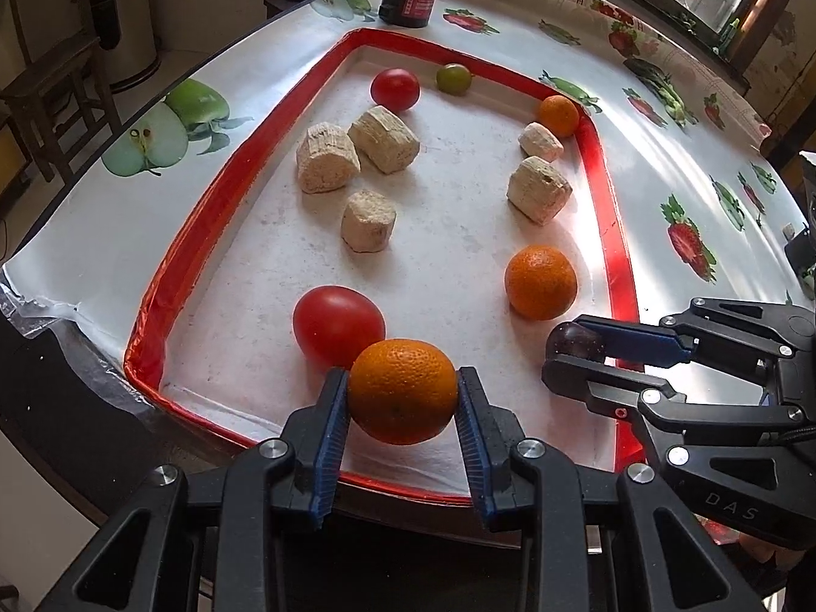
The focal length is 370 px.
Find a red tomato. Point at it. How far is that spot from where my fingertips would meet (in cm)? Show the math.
Where the fingertips would meet: pixel (399, 379), depth ≈ 13.1 cm
Red tomato: pixel (333, 322), depth ≈ 12.5 cm
Forward = object depth − fingertip depth = 12.5 − 13.1 = -0.6 cm
Right of the fingertips ≈ -2.2 cm
Down from the fingertips ≈ -2.1 cm
Total distance = √(forward² + right² + down²) = √((-0.6)² + (-2.2)² + (-2.1)²) = 3.1 cm
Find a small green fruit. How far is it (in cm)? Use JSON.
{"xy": [454, 79], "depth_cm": 26.0}
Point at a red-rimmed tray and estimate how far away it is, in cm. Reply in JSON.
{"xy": [185, 259], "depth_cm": 12.7}
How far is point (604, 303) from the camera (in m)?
0.193
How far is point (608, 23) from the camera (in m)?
0.486
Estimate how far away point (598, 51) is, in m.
0.485
